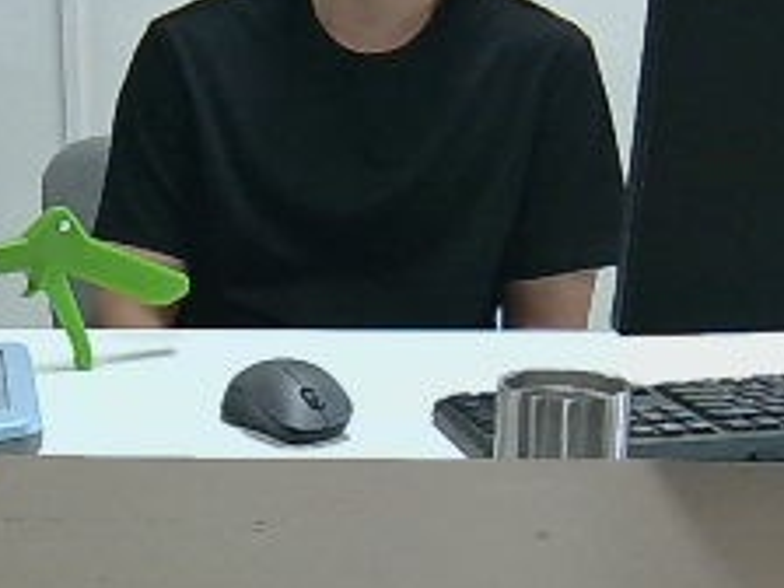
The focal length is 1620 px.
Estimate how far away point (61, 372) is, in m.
1.217
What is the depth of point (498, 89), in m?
1.480
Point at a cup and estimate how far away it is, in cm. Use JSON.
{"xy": [554, 414], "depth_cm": 68.6}
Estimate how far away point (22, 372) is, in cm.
107.4
